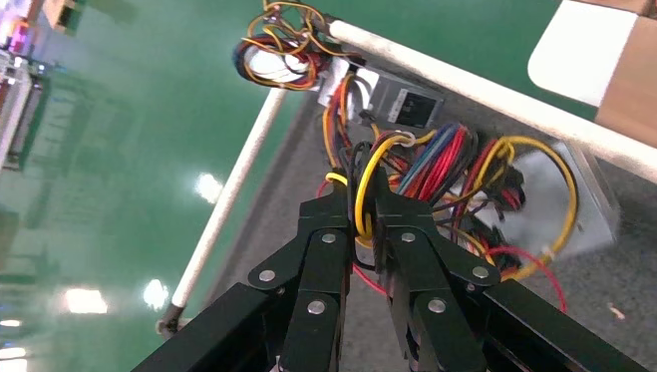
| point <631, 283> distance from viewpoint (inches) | 16.9 |
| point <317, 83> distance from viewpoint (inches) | 23.1 |
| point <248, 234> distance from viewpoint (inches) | 34.5 |
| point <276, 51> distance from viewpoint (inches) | 21.9 |
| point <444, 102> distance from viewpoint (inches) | 24.5 |
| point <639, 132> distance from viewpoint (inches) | 17.4 |
